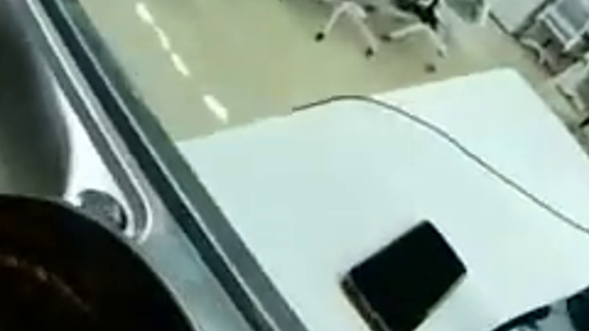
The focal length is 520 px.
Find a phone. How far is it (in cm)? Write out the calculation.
Pixel: (403, 280)
Opposite edges: (381, 248), (430, 313)
Size in pixels = √((430 - 381)² + (313 - 248)²) = 81 px
Real size ≈ 7.6 cm
Depth = focal length · real size / size in pixels = 520 · 7.6 / 81 = 48.8 cm
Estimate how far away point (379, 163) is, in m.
0.570
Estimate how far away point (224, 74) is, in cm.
190.9
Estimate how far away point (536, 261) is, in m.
0.644
